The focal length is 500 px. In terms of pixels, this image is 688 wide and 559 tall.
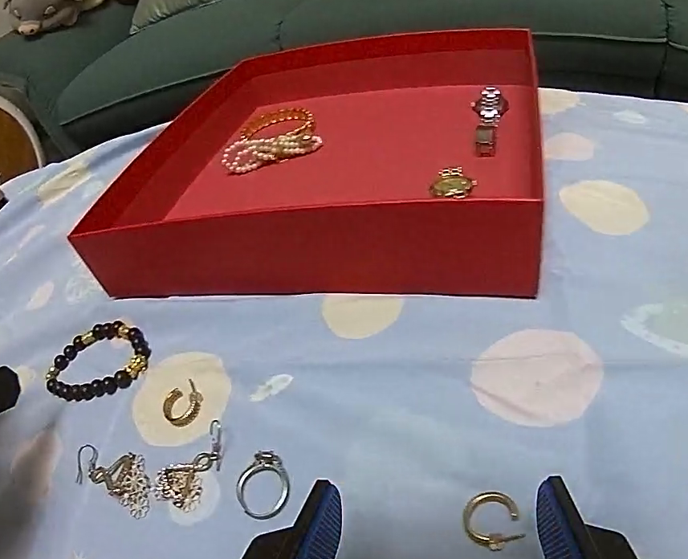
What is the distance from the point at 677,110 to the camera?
0.943 ft

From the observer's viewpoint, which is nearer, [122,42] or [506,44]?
[506,44]

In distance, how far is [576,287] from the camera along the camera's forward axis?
19.2 centimetres

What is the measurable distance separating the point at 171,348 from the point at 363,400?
0.11 m

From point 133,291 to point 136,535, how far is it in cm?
14.1

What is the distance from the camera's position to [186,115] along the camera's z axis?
33.8 cm

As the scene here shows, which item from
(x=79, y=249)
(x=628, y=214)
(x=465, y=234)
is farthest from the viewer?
(x=79, y=249)

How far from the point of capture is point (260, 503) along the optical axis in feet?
0.52

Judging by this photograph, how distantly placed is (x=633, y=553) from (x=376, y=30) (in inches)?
35.41

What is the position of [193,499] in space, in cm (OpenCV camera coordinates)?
(-6.0, 7.9, 16.7)

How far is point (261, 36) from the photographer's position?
2.965 feet

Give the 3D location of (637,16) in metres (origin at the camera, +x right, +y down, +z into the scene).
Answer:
(0.459, -0.475, 0.647)

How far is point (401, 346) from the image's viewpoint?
0.631ft

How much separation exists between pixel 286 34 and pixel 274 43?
0.03m

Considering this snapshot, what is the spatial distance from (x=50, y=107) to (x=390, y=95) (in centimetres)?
121.0

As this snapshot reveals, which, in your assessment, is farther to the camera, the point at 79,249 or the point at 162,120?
the point at 162,120

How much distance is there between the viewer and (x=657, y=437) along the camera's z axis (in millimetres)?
134

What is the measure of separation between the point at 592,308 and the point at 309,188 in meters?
0.18

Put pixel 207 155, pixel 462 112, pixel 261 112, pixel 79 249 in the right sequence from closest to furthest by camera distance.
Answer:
pixel 79 249, pixel 462 112, pixel 207 155, pixel 261 112

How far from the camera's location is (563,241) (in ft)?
0.70

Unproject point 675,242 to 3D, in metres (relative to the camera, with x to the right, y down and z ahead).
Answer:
(0.154, -0.023, 0.196)

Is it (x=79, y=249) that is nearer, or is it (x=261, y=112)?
(x=79, y=249)

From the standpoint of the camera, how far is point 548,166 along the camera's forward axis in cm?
26.1
